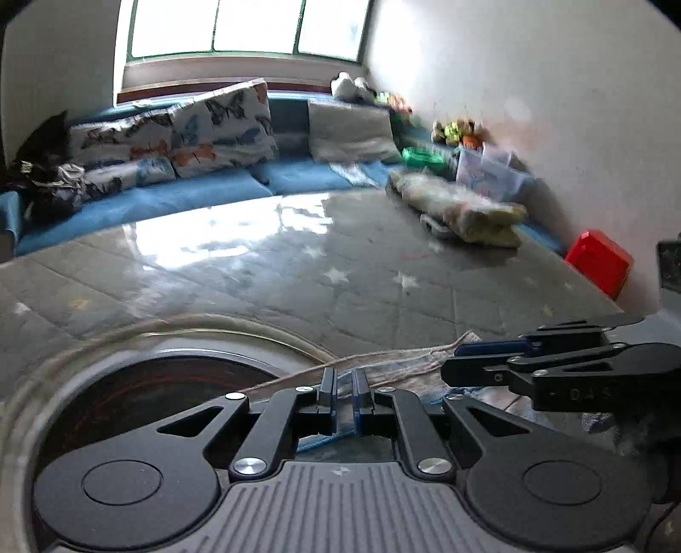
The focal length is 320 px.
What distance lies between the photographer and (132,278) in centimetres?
22.5

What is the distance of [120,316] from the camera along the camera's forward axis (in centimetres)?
19.3

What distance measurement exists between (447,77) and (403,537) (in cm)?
180.3

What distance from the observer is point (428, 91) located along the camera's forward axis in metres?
1.420

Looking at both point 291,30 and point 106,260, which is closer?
point 106,260

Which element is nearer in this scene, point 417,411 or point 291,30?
point 417,411

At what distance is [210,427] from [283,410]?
24mm

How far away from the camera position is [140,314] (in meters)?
0.199

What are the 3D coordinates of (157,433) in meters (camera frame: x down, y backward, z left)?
(0.036, -0.067, 0.049)

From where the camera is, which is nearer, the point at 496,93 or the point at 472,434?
the point at 472,434

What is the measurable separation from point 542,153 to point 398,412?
1360 mm

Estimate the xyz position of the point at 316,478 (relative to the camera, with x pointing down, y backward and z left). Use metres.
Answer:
(0.039, -0.060, 0.006)

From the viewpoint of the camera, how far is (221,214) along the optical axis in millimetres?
329

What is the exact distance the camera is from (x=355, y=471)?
64 millimetres

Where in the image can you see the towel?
(404,362)

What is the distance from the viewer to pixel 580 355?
12.0 cm

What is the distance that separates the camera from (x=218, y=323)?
0.186 meters

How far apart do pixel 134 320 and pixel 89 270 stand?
9.9cm
